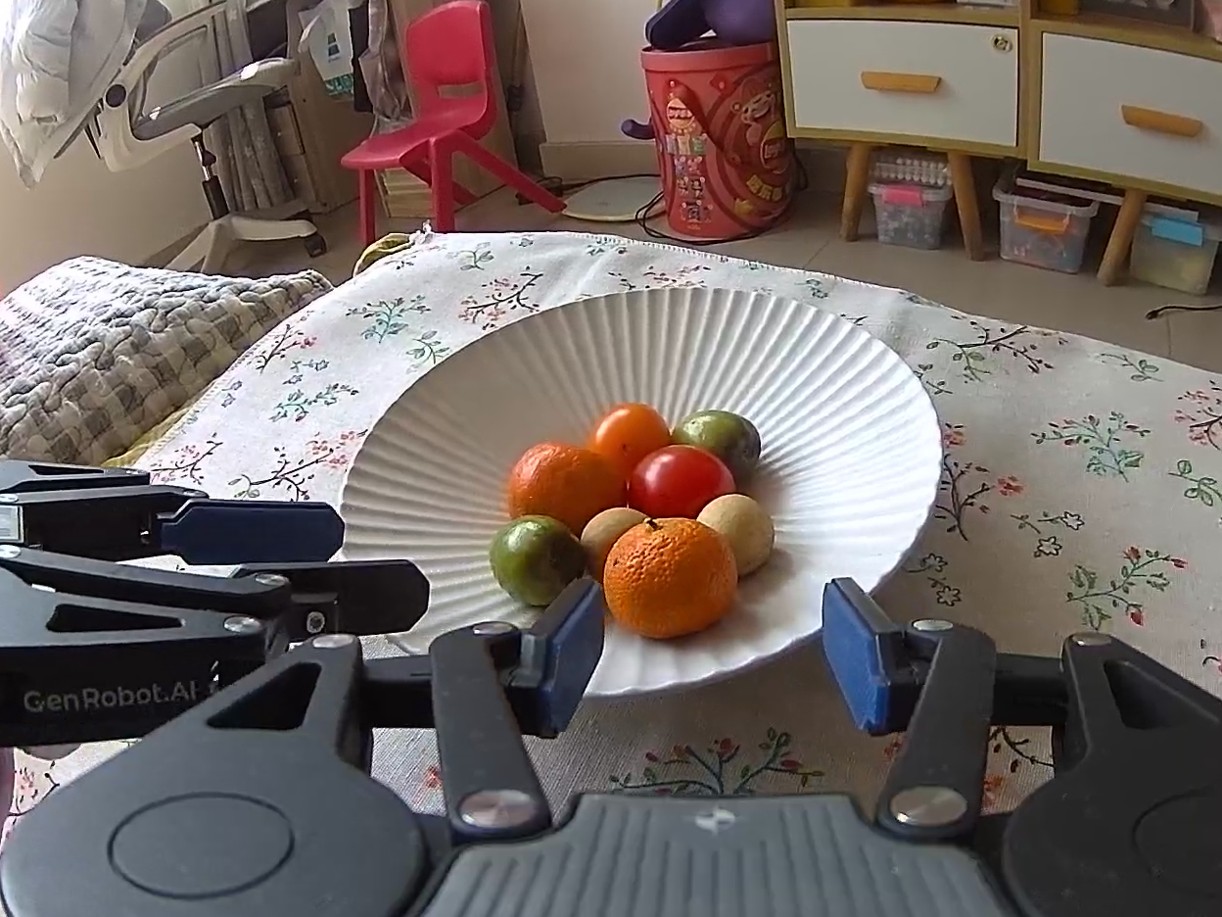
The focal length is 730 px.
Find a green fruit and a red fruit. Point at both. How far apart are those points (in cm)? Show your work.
Green fruit: pixel (535, 557), depth: about 20.1 cm
Red fruit: pixel (677, 478), depth: about 23.4 cm
Gap in the image plane: about 4.4 cm
Depth gap = 23.4 - 20.1 = 3.3 cm
Straight-line distance = sqrt(gap in the image plane^2 + depth gap^2) = sqrt(4.4^2 + 3.3^2) = 5.5 cm
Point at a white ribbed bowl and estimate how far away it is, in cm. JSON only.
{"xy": [845, 483], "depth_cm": 23.8}
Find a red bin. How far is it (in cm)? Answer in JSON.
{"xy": [720, 133], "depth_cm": 116.7}
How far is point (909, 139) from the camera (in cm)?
102.2
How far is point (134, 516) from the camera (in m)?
0.145
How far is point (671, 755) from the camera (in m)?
0.189
